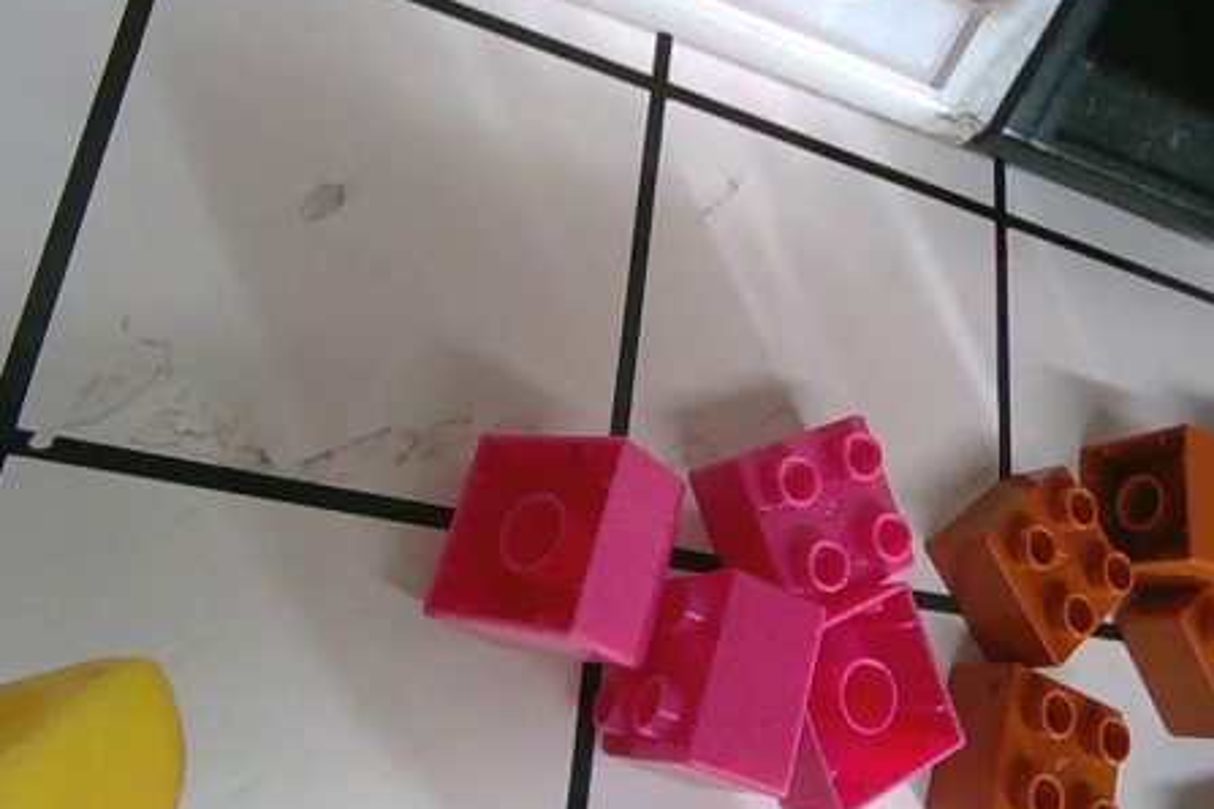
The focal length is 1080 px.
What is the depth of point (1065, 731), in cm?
20.9
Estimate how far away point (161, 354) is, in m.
0.172
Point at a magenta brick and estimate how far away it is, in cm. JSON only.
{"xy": [566, 519], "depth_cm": 16.8}
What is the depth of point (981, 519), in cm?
23.1
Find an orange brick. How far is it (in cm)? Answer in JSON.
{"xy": [1030, 566], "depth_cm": 21.8}
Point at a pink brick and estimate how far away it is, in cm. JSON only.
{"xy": [799, 511], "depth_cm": 20.0}
